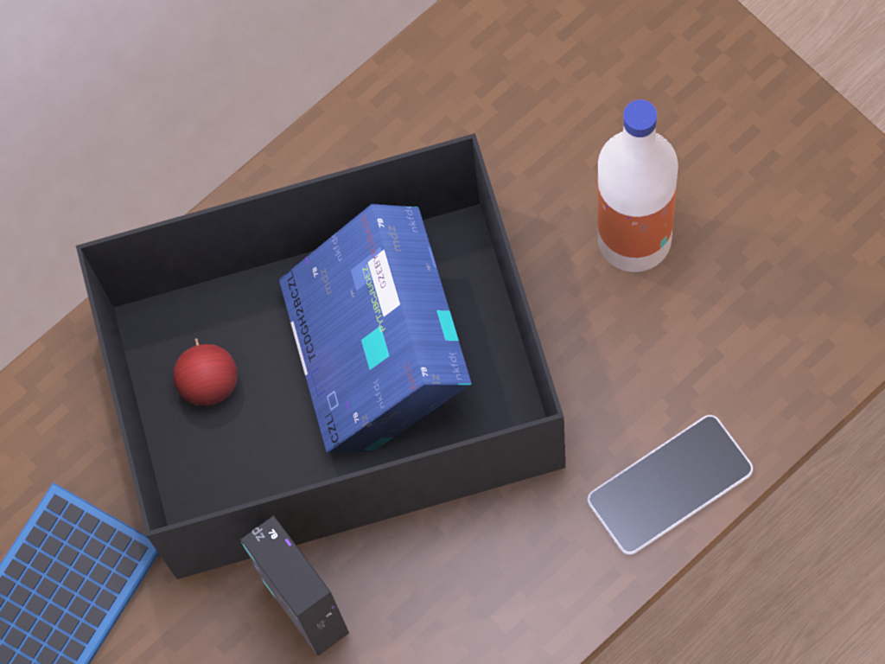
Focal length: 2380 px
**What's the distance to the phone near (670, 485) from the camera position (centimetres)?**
The z-distance from the camera to the phone near (670, 485) is 234cm.

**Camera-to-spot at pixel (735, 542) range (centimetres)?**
The camera is separated from the spot at pixel (735, 542) by 307cm.

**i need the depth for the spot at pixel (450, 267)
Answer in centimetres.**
The distance from the camera to the spot at pixel (450, 267) is 244cm.

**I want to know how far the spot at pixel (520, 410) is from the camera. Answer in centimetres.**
The distance between the lens and the spot at pixel (520, 410) is 238cm.

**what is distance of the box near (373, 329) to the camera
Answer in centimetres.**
Relative to the camera, the box near (373, 329) sits at a depth of 229cm.

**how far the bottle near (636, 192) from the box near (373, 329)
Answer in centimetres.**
The estimated distance from the box near (373, 329) to the bottle near (636, 192) is 28cm.

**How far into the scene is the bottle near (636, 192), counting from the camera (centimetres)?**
Relative to the camera, the bottle near (636, 192) sits at a depth of 224cm.

